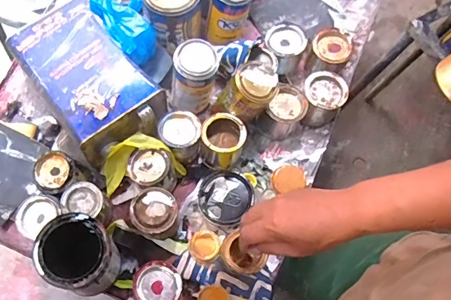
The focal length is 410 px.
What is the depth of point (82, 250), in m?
0.57
